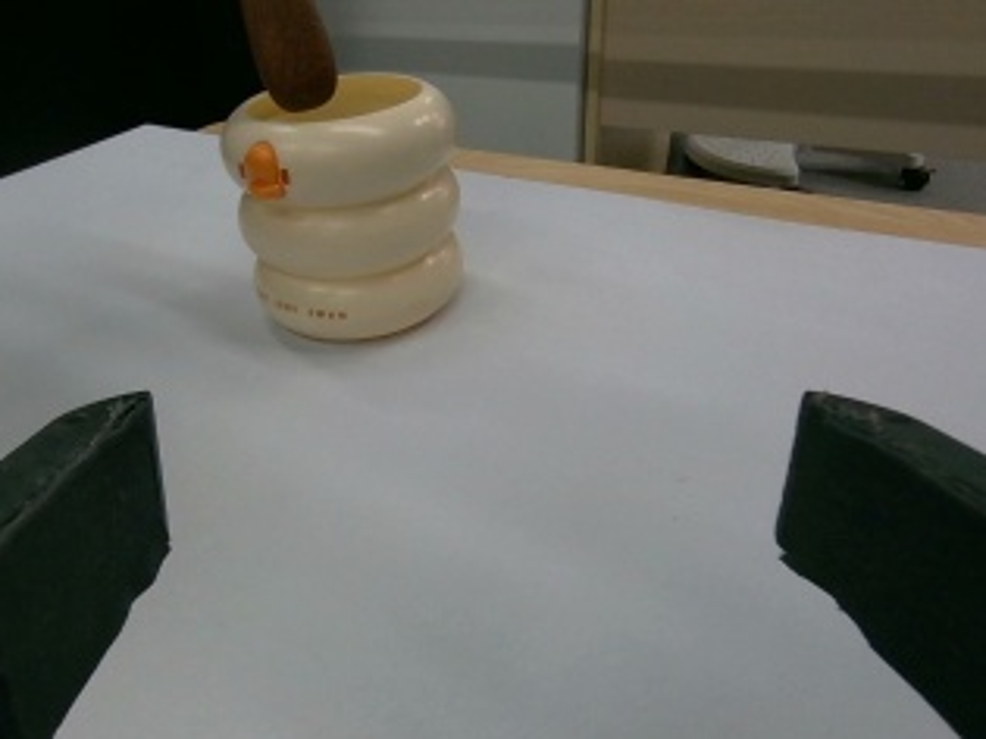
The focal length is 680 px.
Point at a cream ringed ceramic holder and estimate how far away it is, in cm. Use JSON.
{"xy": [339, 167], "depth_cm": 26.3}
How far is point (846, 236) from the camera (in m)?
0.353
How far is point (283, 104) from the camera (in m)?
0.287
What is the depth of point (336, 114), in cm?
32.0
